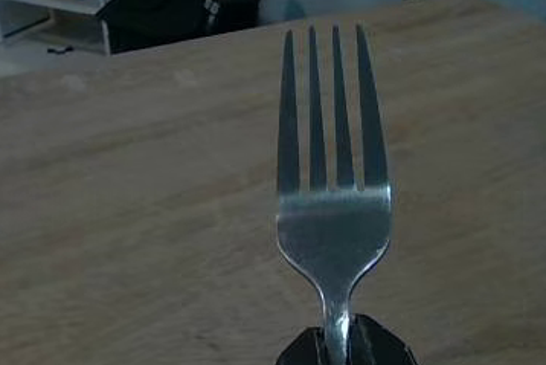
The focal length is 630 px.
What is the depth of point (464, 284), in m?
0.310
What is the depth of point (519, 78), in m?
0.501
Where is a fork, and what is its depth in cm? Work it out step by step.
Position in the image: (331, 226)
Endpoints: (279, 242), (386, 245)
Size in pixels = √((386 − 279)² + (245 − 242)²) = 107 px
Actual size ≈ 2.1 cm
Distance from the camera = focal length × actual size ÷ size in pixels = 630 × 2.1 ÷ 107 = 12.4 cm
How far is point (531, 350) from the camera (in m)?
0.277
